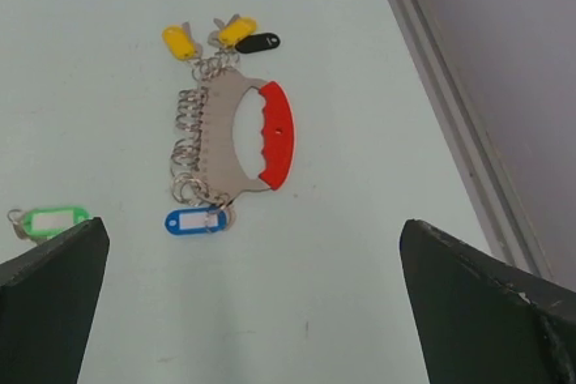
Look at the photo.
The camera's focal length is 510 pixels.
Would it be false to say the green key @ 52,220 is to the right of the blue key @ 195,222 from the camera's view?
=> yes
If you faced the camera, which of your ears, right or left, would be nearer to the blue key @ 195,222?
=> right
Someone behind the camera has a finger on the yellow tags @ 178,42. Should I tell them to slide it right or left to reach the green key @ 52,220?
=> left
